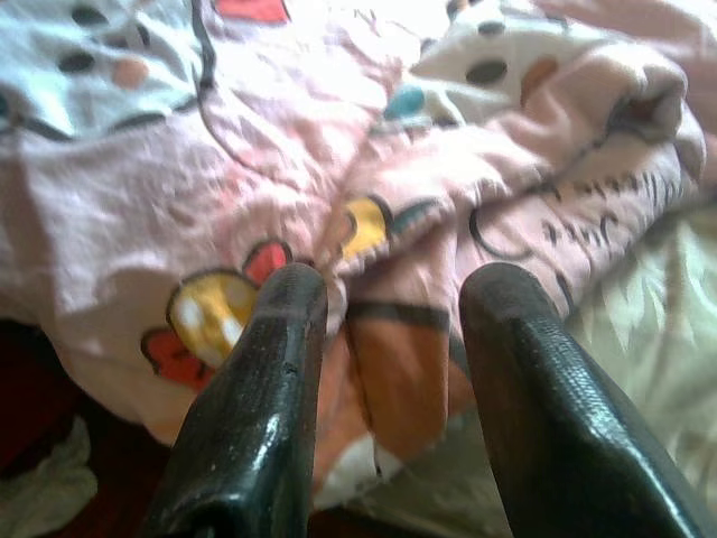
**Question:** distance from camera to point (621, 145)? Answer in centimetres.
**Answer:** 26 centimetres

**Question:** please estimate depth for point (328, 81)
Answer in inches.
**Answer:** 13 inches

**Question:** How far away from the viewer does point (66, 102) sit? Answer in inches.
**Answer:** 11 inches

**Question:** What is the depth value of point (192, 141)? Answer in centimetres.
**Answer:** 27 centimetres

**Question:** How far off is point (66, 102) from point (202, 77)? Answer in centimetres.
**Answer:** 8 centimetres

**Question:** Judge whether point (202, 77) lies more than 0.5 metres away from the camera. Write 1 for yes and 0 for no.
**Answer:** 0

